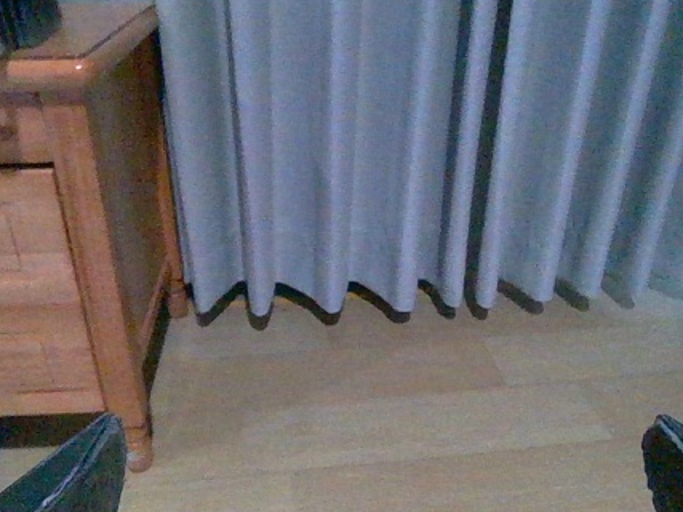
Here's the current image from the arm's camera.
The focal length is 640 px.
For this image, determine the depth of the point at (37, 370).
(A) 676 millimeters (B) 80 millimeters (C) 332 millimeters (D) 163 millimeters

A

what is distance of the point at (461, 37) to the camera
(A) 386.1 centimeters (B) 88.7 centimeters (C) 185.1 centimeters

B

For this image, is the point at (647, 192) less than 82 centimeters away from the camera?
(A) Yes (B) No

B

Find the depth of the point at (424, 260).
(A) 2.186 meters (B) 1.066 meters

B

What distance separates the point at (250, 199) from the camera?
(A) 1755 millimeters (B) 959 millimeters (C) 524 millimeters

B

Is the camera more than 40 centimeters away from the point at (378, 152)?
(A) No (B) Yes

B

